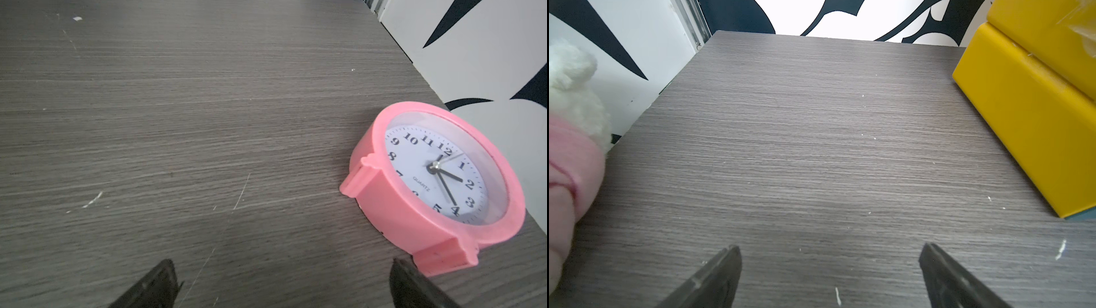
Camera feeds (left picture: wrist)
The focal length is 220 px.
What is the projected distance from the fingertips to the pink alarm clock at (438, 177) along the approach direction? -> About 2.6 inches.
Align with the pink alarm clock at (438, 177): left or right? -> From what I can see, right.
